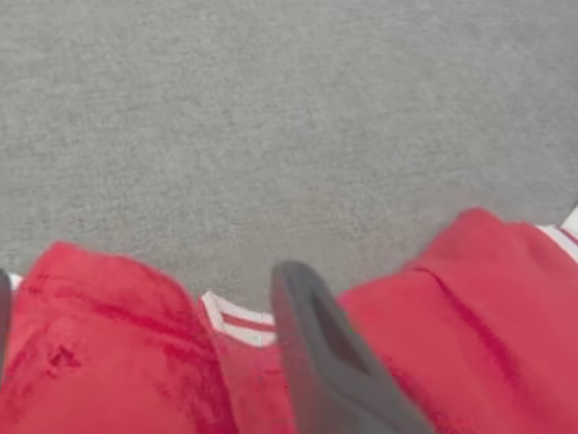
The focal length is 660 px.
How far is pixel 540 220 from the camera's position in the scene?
0.281 metres

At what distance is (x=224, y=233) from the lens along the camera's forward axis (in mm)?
238

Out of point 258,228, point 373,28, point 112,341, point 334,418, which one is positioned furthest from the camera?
point 373,28

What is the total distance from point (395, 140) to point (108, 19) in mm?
137

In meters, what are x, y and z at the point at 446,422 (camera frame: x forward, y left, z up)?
(0.184, -0.041, -0.055)

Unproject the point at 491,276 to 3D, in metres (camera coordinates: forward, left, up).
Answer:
(0.218, -0.061, -0.019)

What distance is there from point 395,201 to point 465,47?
4.34 inches

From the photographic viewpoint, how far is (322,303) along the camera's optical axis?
9.4 cm

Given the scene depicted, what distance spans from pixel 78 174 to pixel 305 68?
117 millimetres

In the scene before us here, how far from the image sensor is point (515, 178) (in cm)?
29.1

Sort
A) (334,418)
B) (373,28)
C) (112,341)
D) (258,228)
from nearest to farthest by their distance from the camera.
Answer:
1. (334,418)
2. (112,341)
3. (258,228)
4. (373,28)

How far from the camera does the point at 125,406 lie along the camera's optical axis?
0.167 metres

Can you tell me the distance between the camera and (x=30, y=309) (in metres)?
0.181

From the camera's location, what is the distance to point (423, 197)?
10.73 inches

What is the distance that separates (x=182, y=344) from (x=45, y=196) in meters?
0.084

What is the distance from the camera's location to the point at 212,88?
0.914 ft

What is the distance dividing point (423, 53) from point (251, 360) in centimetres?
19.4

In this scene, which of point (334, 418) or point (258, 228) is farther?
point (258, 228)

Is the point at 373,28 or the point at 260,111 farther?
the point at 373,28

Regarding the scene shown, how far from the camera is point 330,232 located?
251 millimetres

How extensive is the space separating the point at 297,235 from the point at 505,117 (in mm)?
124

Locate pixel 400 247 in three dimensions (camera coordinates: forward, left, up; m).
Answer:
(0.256, -0.040, -0.011)
